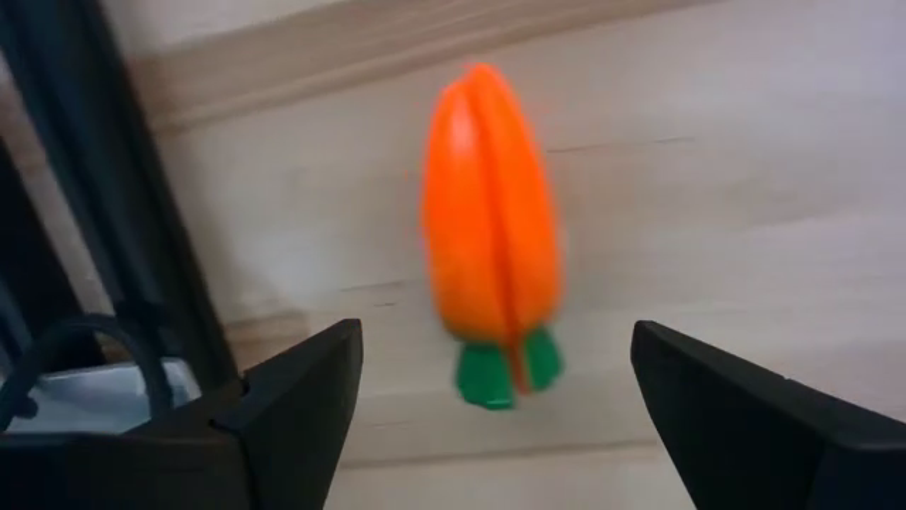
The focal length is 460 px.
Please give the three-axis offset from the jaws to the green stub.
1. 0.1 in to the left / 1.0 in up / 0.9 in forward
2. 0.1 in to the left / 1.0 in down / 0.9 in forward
2
